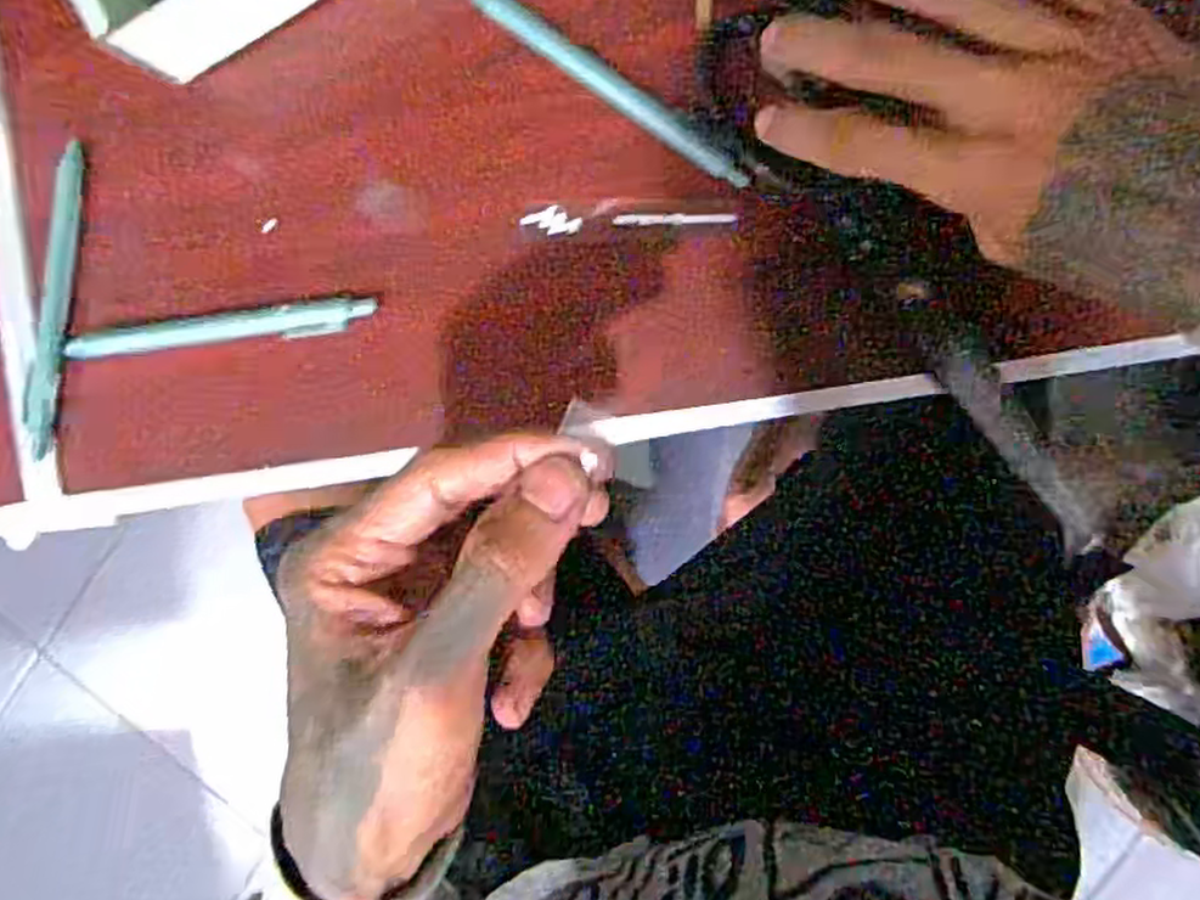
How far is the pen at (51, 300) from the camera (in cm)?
39.7
